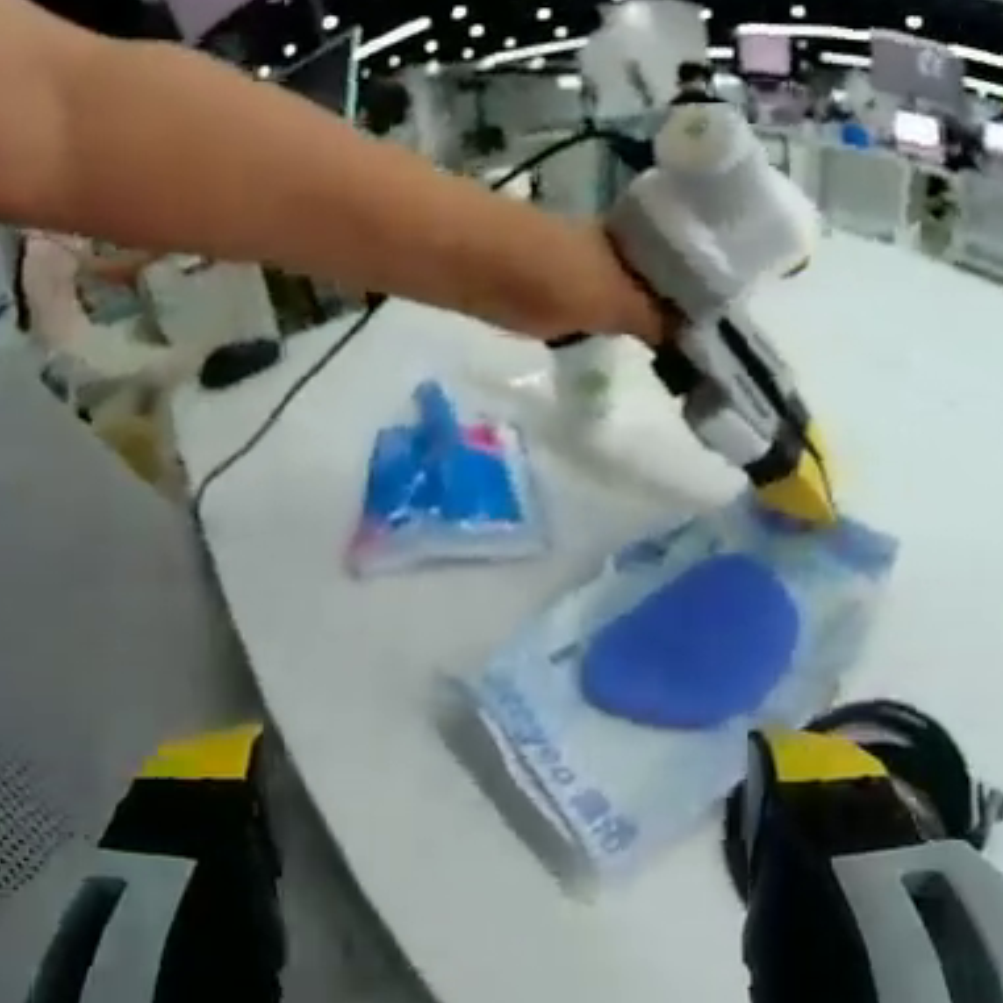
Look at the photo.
Measure the width of the small blue packet at (451, 488) from the image. Use centimeters. Just the number. Answer: 10.4
The small blue packet at (451, 488) — depth, in centimeters? Just the number. Answer: 30.0
